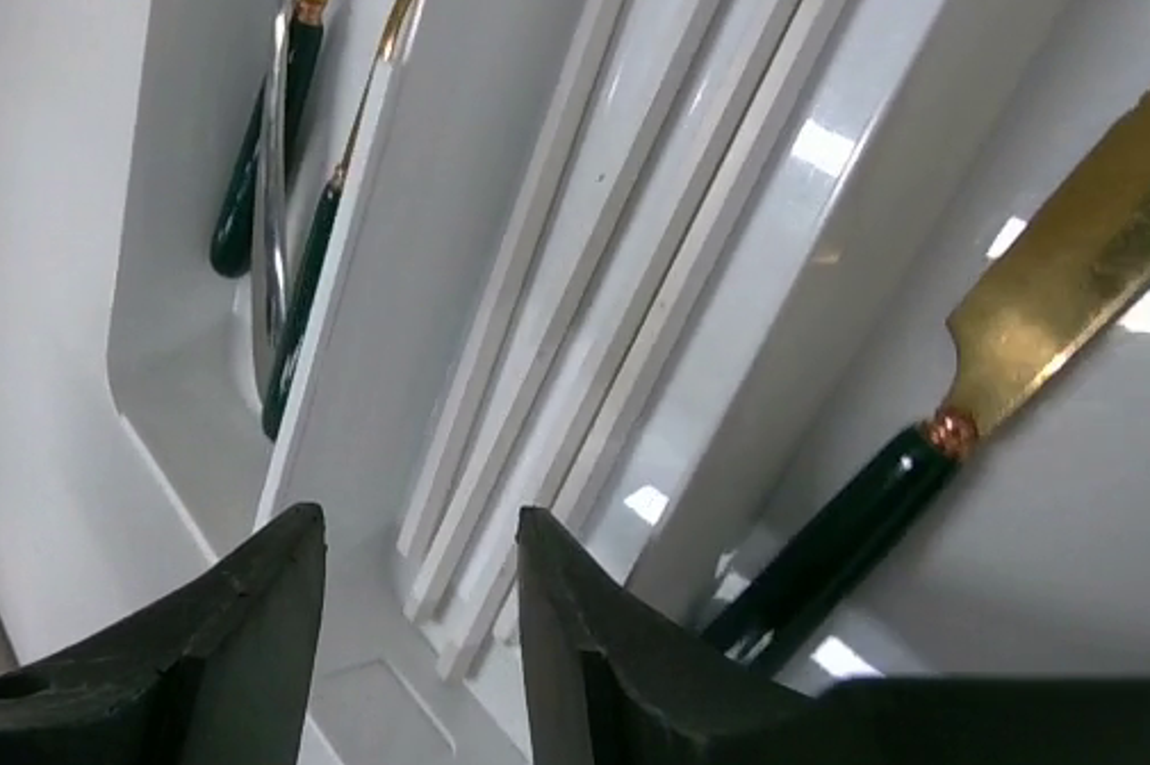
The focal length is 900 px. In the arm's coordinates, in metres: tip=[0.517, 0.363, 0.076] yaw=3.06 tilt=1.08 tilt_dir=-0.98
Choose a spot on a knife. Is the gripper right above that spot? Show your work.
Knife: at (1048, 306)
Spot straight below the gripper: (581, 493)
Gap right in the image ≈ 0.078 m
Gap up in the image ≈ 0.037 m
Image right, in the arm's axes = (cos(yaw), sin(yaw)) = (cos(3.06), sin(3.06)) = (-0.997, 0.082)
Image up, in the arm's axes = (-sin(yaw), cos(yaw)) = (-0.082, -0.997)
Move = gap right × image right + gap up × image up = 0.078 × (-0.997, 0.082) + 0.037 × (-0.082, -0.997) = (-0.081, -0.030) m
Goal = tip + move = (0.517, 0.363) + (-0.081, -0.030) = (0.436, 0.333) m
Distance to move = √((-0.081)² + (-0.030)²) = 0.086 m
Lined up (within 0.02 m)? 0.086 ≥ 0.02, so no
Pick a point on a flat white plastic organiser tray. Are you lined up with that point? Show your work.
Flat white plastic organiser tray: at (48, 144)
Spot straight below the gripper: (581, 493)
Gap right in the image ≈ -0.328 m
Gap up in the image ≈ 0.113 m
Image right, in the arm's axes = (cos(yaw), sin(yaw)) = (cos(3.06), sin(3.06)) = (-0.997, 0.082)
Image up, in the arm's axes = (-sin(yaw), cos(yaw)) = (-0.082, -0.997)
Move = gap right × image right + gap up × image up = -0.328 × (-0.997, 0.082) + 0.113 × (-0.082, -0.997) = (0.318, -0.140) m
Goal = tip + move = (0.517, 0.363) + (0.318, -0.140) = (0.835, 0.223) m
Distance to move = √(0.318² + (-0.140)²) = 0.347 m
Lined up (within 0.02 m)? 0.347 ≥ 0.02, so no
